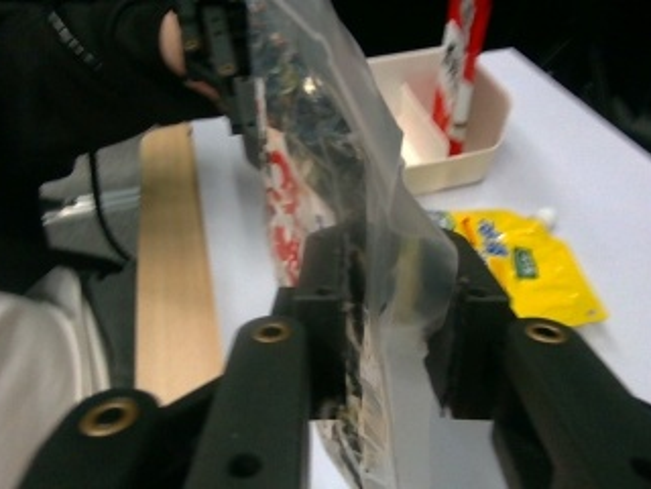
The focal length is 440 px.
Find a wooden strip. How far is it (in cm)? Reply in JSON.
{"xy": [180, 353], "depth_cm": 37.5}
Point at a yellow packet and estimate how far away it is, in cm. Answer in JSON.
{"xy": [531, 263], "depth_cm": 38.7}
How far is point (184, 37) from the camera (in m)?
0.227
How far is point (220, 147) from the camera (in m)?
0.543
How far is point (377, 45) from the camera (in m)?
1.384
